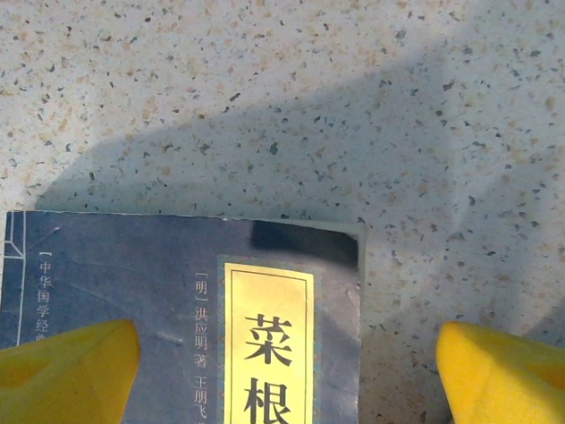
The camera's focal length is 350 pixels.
- Can you tell if the yellow title label at (269, 374) is more than 5 centimeters away from the camera? Answer yes or no.
- yes
- Camera-to-spot at (181, 235) range?
- around 11.8 centimeters
- Give me the range from the camera to the spot at (303, 336).
- around 10.8 centimeters
